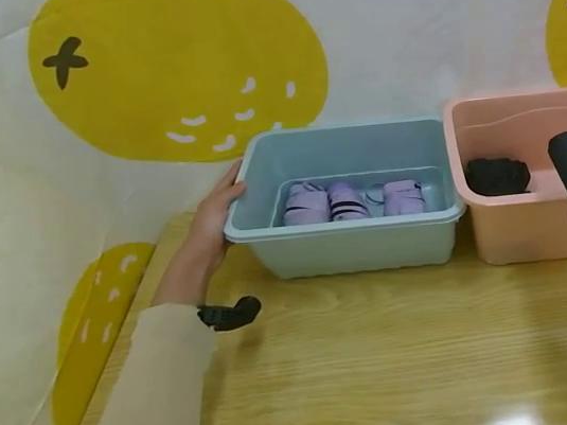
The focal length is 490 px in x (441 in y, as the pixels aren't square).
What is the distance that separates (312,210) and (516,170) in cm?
30.9

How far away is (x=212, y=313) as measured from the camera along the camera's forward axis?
0.59m

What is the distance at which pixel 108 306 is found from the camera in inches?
28.75

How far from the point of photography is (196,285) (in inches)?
23.72

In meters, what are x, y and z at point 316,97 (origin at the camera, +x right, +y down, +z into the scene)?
(0.041, -0.178, 0.689)

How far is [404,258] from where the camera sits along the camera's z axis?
0.65 m

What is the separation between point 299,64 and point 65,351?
439 mm

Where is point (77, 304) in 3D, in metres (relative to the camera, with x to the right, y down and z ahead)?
(-0.220, 0.110, 0.675)

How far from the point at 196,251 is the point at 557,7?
21.11 inches

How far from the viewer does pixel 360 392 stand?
595 mm

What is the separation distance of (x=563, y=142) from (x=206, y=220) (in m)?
0.41

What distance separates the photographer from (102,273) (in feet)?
2.37

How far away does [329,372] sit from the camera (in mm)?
625

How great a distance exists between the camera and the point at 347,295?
0.68 m

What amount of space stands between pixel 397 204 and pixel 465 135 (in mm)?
156

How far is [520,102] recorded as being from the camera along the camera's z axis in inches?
25.05

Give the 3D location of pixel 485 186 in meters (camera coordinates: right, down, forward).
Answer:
(0.310, -0.039, 0.734)
